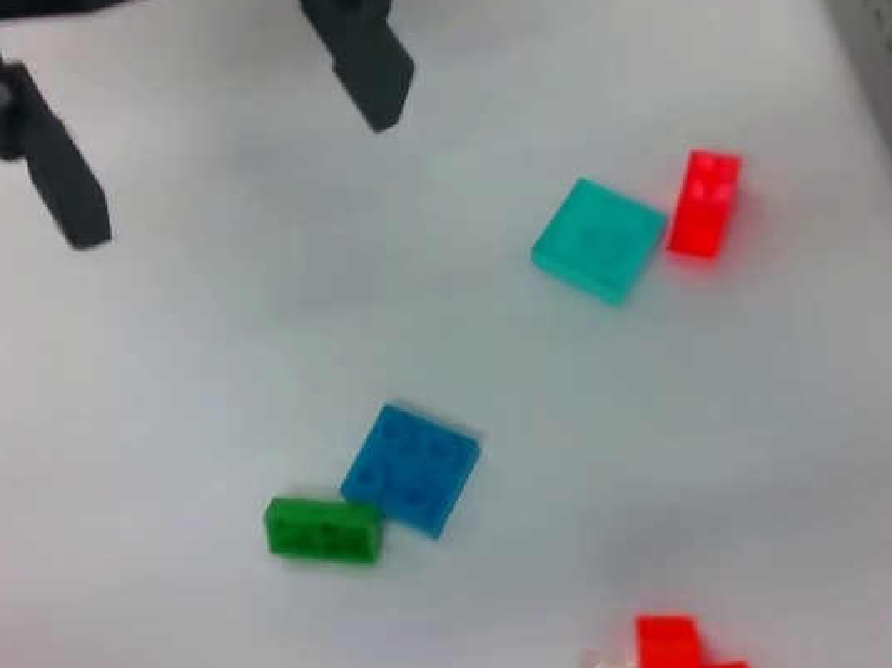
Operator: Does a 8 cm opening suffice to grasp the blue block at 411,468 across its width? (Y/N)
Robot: Y
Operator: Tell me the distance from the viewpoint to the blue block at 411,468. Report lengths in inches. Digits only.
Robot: 11.4
